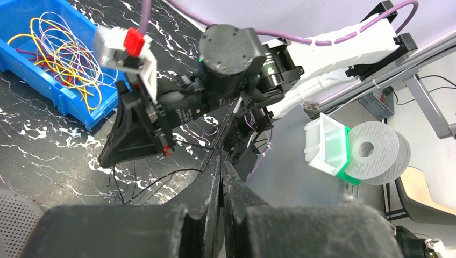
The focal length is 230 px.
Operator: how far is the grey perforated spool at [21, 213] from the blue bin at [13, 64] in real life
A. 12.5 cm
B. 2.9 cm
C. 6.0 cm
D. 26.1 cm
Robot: D
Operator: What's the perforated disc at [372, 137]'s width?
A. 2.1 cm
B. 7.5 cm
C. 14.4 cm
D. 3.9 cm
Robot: C
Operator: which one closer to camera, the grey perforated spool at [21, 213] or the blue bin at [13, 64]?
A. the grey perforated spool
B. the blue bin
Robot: A
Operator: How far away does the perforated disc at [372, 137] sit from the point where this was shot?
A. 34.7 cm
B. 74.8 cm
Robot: B
